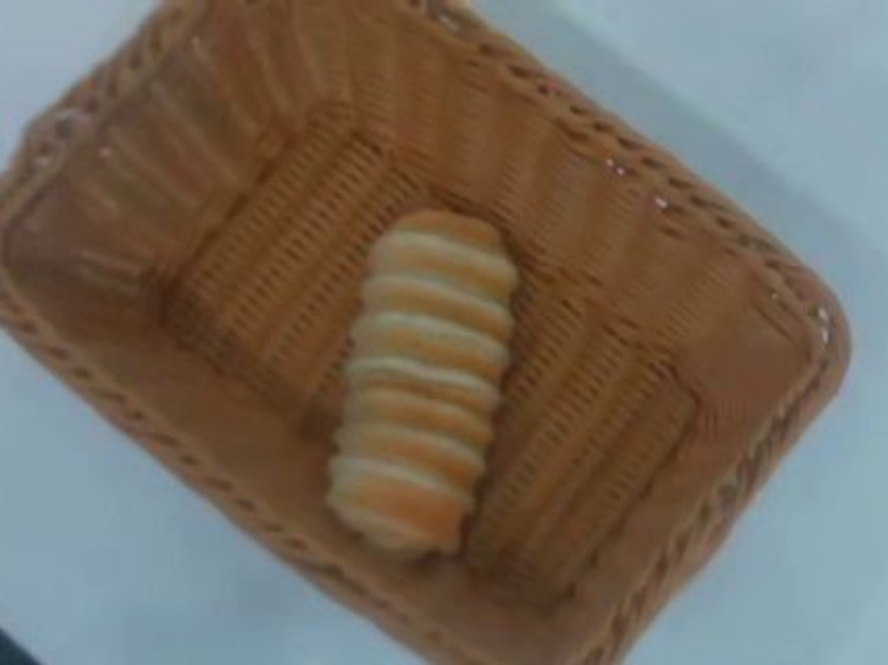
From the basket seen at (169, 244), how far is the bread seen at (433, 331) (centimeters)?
13.6cm.

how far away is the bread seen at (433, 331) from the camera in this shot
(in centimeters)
50.2cm.

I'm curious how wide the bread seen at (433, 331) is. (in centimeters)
6.2cm.

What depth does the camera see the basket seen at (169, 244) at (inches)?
21.7in.

